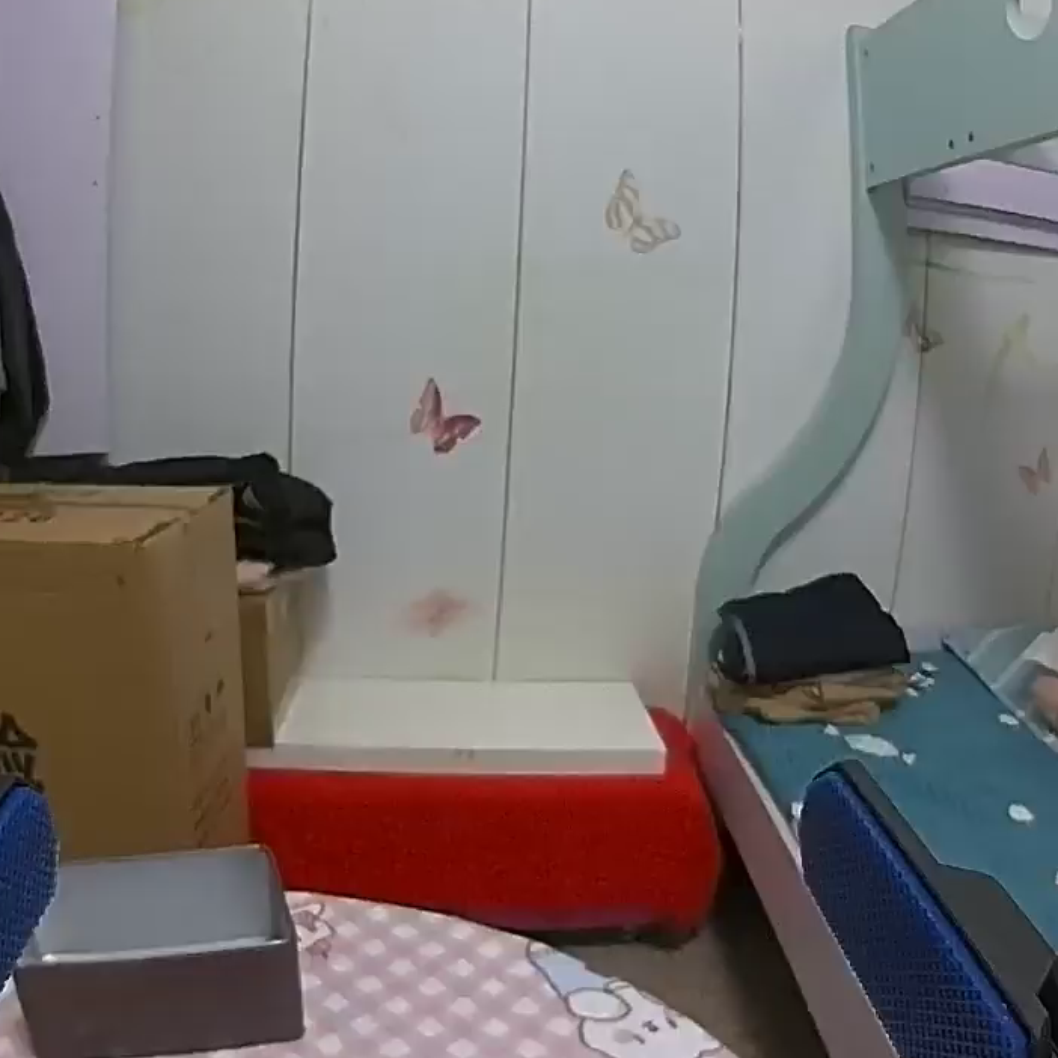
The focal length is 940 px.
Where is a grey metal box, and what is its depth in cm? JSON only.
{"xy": [178, 987], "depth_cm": 40.2}
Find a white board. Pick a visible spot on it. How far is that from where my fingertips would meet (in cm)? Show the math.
Where the fingertips would meet: at (425, 789), depth: about 12.9 cm
White board: at (413, 151), depth: about 157.7 cm
Forward = object depth - fingertip depth = 157.7 - 12.9 = 144.8 cm
Right of the fingertips: about -0.8 cm
Down from the fingertips: about -71.9 cm
Straight-line distance = sqrt(forward^2 + right^2 + down^2) = sqrt(144.8^2 + (-0.8)^2 + (-71.9)^2) = 161.7 cm
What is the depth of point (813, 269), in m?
1.58
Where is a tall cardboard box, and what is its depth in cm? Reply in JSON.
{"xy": [53, 641], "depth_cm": 100.6}
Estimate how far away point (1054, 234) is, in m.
1.50
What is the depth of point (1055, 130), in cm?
87.8
